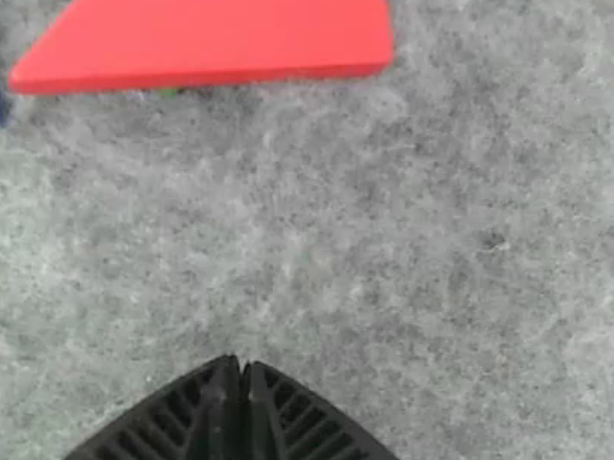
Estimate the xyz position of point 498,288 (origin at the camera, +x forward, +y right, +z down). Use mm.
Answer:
(147, 41, 13)

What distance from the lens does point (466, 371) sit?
144 mm

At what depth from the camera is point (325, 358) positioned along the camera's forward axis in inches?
5.37

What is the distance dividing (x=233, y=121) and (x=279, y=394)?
0.180 ft

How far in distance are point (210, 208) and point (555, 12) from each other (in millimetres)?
89

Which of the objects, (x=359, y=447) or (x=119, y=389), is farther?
(x=119, y=389)

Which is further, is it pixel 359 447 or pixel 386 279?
pixel 386 279

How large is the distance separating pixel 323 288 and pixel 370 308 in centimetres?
1.1

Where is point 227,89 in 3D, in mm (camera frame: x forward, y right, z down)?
(137, -16, -28)

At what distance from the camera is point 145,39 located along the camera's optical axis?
4.70 inches

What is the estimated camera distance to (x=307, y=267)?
0.14m

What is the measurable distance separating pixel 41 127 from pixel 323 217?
5.7cm

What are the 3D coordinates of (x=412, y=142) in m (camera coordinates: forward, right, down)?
(0.145, 0.022, -0.018)

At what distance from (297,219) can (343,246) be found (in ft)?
0.04

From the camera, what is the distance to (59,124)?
12.9cm

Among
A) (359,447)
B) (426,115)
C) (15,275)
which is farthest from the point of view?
(426,115)

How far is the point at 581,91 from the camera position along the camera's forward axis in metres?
0.16

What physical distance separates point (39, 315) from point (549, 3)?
0.415ft

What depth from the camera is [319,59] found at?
12.7cm

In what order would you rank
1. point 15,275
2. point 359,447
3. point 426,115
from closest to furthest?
point 359,447 < point 15,275 < point 426,115

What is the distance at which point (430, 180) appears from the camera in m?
0.15

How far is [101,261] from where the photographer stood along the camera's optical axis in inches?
5.06
